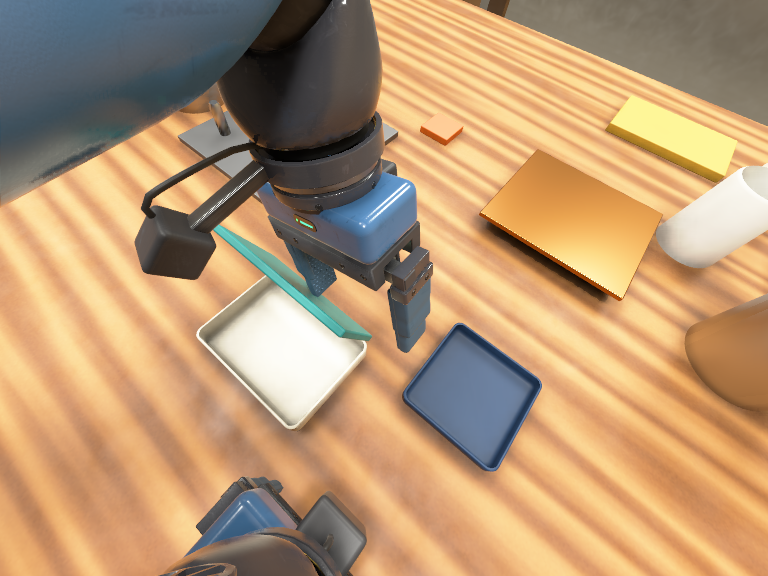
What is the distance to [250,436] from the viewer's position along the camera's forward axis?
33.2cm

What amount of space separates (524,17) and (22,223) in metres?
2.332

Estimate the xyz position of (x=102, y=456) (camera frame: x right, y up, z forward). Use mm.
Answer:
(-281, -168, 315)

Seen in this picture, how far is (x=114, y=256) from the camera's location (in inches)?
16.73

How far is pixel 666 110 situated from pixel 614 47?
4.577ft

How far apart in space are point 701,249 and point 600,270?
17.6cm

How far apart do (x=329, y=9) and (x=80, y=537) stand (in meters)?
0.445

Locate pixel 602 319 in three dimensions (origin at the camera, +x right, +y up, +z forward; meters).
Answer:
(0.299, -0.043, 0.432)

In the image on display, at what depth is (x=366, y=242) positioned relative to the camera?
161 millimetres

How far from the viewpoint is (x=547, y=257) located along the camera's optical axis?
0.477m

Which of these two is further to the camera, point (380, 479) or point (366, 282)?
point (380, 479)

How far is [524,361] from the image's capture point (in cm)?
39.4

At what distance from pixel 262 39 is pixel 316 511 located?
20.9 cm

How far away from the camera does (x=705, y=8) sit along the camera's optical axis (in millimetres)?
1351

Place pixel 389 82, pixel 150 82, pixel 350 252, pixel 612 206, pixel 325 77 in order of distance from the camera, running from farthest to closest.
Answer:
pixel 389 82, pixel 612 206, pixel 350 252, pixel 325 77, pixel 150 82

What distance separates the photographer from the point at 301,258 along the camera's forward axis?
0.855 feet

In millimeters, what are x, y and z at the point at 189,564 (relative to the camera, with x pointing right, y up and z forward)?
(-48, -69, 78)

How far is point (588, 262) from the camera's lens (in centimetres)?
43.5

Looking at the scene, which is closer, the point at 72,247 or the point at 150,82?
the point at 150,82

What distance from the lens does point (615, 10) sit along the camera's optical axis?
1.523m

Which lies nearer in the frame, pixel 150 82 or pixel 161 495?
pixel 150 82

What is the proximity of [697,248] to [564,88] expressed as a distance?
1.550 ft

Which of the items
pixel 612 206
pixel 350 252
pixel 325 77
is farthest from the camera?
pixel 612 206
